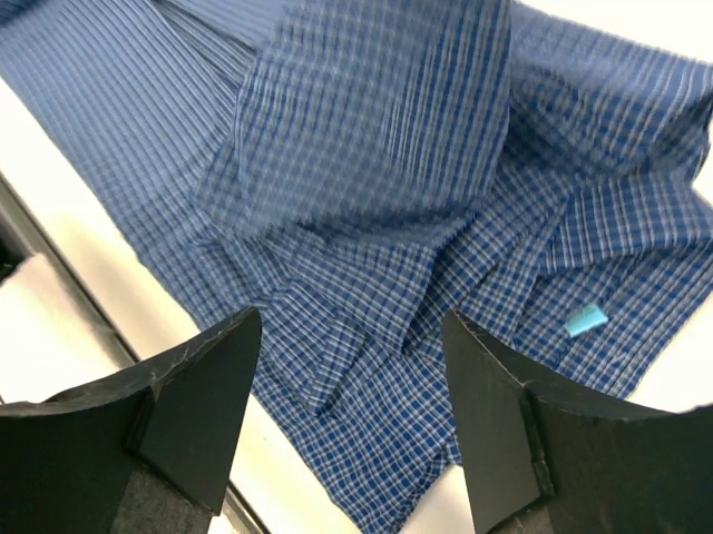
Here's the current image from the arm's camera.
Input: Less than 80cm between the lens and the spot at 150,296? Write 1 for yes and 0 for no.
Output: 1
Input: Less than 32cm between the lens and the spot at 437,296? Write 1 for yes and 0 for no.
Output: 1
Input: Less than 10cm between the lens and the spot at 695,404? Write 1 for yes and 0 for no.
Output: 0
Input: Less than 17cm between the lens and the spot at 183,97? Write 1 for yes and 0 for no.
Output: 0
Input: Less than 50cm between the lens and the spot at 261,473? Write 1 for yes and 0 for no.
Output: 1
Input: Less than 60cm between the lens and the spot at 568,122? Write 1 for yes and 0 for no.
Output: 1
